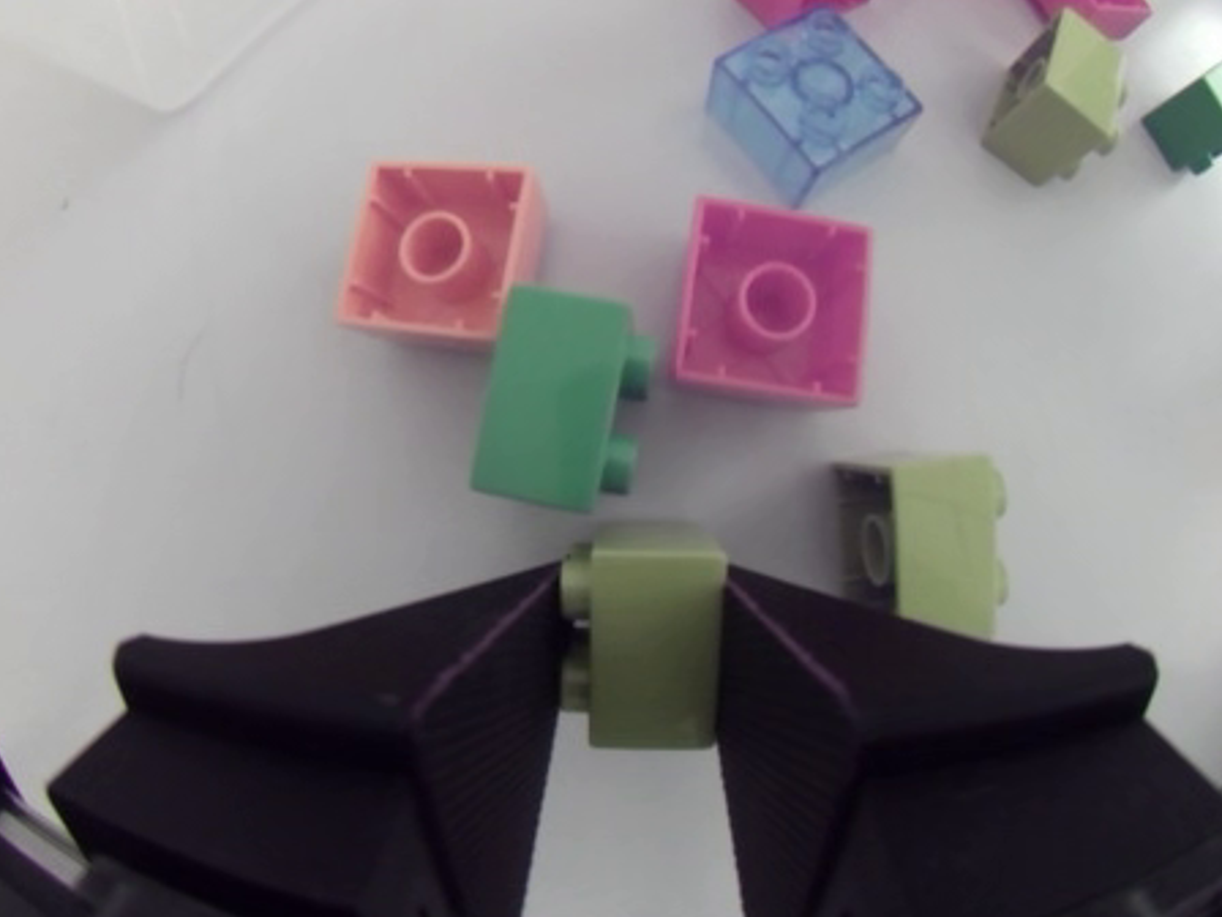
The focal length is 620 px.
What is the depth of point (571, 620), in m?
0.10
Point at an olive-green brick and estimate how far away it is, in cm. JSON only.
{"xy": [661, 689], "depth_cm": 8.6}
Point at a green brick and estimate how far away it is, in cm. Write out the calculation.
Position in the image: (560, 397)
Opposite edges: (546, 503), (584, 299)
Size in pixels = √((584 − 546)² + (503 − 299)²) = 208 px
Actual size ≈ 3.0 cm
Depth = focal length × actual size / size in pixels = 620 × 3.0 / 208 = 8.9 cm
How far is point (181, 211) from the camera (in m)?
0.12
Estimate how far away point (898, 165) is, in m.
0.12
